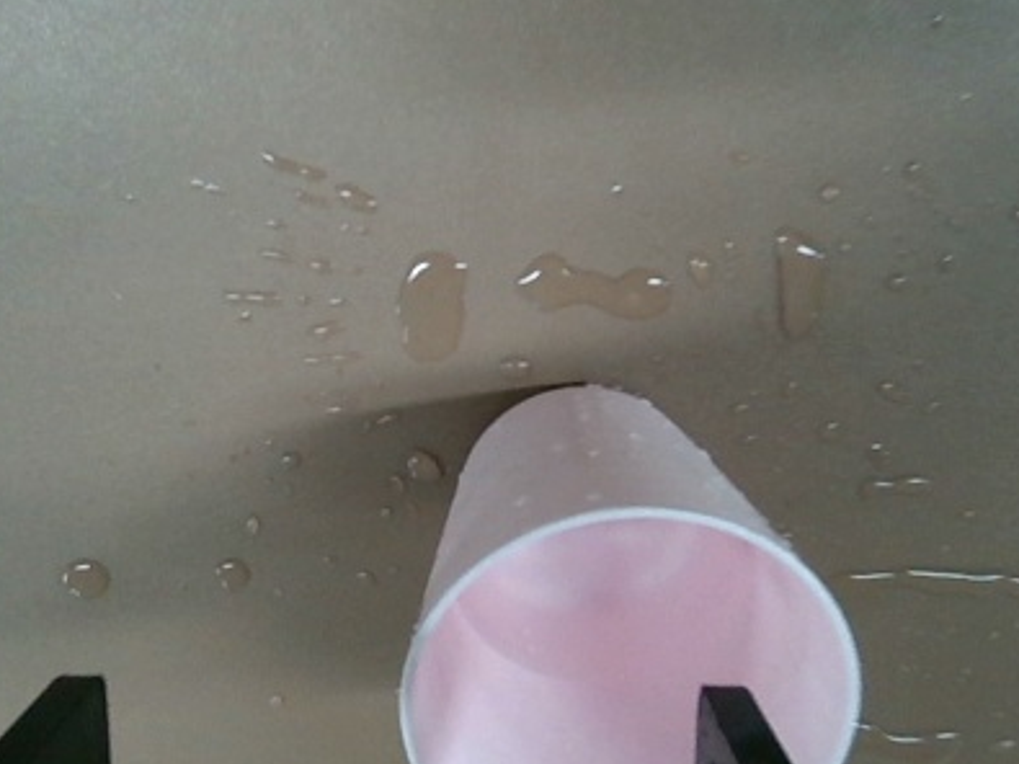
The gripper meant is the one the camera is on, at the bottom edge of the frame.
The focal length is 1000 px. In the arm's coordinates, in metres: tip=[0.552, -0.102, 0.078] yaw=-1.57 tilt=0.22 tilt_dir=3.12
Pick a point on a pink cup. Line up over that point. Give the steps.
Pink cup: at (630, 690)
Where the gripper would land: (407, 709)
Gap right in the picture: about 0.045 m
Gap up in the picture: about -0.025 m
Picture right, in the arm's axes = (cos(yaw), sin(yaw)) = (cos(-1.57), sin(-1.57)) = (0.001, -1.000)
Picture up, in the arm's axes = (-sin(yaw), cos(yaw)) = (1.000, 0.001)
Move = gap right * picture right + gap up * picture up = 0.045 * (0.001, -1.000) + (-0.025) * (1.000, 0.001) = (-0.025, -0.045) m
New position = tip + move = (0.552, -0.102) + (-0.025, -0.045) = (0.527, -0.147) m
Distance to move = sqrt((-0.025)^2 + (-0.045)^2) = 0.051 m
Already lined up (within 0.02 m)? 0.051 >= 0.02, so no
